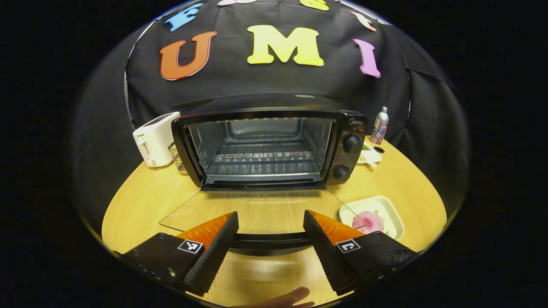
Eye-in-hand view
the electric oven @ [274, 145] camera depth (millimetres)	373
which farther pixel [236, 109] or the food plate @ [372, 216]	food plate @ [372, 216]
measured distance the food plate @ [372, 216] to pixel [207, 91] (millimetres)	705
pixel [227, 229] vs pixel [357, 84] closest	pixel [227, 229]
